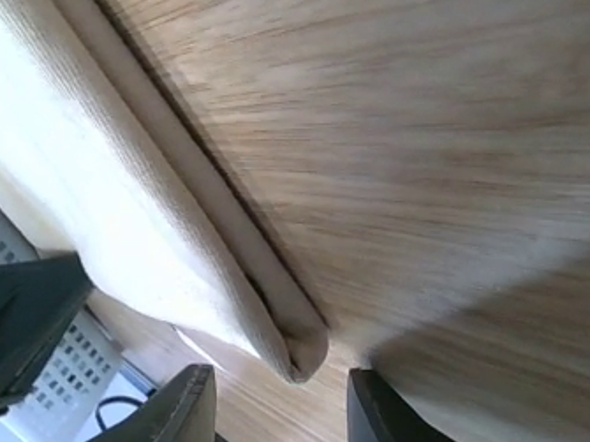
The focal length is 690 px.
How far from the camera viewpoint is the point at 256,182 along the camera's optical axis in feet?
0.405

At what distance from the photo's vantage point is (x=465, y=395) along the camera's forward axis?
11.6 centimetres

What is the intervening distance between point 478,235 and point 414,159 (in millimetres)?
12

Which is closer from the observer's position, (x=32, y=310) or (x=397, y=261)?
(x=397, y=261)

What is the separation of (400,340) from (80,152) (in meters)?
0.075

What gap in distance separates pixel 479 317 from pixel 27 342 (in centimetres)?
26.1

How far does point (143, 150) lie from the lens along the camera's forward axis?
122 millimetres

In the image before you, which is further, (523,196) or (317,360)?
(317,360)

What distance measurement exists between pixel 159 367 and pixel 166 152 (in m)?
0.370

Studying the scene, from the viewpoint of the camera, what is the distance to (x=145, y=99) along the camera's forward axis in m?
0.123

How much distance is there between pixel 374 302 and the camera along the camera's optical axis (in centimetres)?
11.9

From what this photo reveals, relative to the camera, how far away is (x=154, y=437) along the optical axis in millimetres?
96

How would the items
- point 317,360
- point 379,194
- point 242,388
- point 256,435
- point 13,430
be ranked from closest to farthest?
1. point 379,194
2. point 317,360
3. point 242,388
4. point 256,435
5. point 13,430

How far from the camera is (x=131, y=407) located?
60.7 centimetres

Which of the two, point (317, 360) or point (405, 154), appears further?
point (317, 360)

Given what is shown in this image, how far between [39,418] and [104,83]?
47.9cm

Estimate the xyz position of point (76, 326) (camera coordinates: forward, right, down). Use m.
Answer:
(0.550, -0.176, 0.086)

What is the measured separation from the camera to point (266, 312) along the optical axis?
0.135 metres

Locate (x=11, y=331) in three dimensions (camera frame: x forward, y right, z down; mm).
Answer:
(308, -129, 51)

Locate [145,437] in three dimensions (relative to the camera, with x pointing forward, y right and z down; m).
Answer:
(0.096, -0.022, 0.031)

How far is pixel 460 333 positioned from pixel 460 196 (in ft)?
0.100

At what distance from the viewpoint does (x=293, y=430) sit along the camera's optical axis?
0.851 feet

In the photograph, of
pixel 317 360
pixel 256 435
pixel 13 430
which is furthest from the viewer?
pixel 13 430
